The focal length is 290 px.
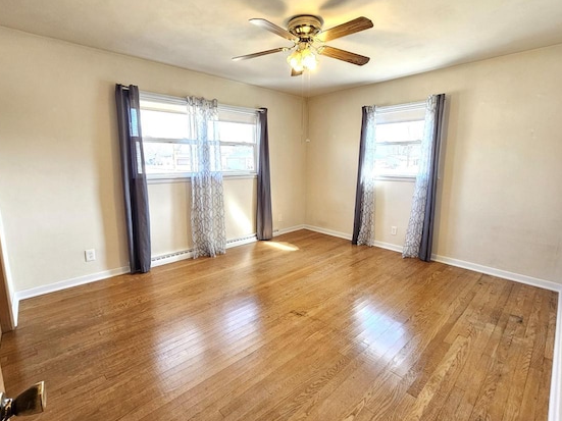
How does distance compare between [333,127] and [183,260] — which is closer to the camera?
[183,260]

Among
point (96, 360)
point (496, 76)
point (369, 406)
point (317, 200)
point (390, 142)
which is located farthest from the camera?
point (317, 200)

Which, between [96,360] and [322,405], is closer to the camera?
[322,405]

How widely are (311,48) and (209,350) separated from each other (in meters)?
2.41

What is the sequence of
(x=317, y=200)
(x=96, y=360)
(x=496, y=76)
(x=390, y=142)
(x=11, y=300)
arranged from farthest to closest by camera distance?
(x=317, y=200) → (x=390, y=142) → (x=496, y=76) → (x=11, y=300) → (x=96, y=360)

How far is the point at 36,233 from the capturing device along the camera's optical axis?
107 inches

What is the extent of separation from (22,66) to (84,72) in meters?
0.46

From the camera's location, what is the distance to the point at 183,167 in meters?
3.65

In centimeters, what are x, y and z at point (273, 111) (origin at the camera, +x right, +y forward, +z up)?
(-12, 457, 160)

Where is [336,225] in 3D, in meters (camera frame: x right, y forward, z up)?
(0.95, 4.98, -0.26)

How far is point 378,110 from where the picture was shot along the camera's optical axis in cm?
406

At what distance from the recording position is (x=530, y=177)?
9.81 feet

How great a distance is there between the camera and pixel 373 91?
4128 mm

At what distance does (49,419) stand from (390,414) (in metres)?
1.79

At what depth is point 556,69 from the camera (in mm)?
2745

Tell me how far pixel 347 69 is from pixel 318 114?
1.46 meters

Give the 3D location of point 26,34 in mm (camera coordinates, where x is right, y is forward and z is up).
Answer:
(-2243, 2457, 1554)

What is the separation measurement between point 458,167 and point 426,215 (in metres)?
0.68

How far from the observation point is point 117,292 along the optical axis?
288cm

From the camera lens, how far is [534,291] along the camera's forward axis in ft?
9.77

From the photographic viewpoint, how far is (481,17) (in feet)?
7.22

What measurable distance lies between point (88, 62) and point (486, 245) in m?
4.73
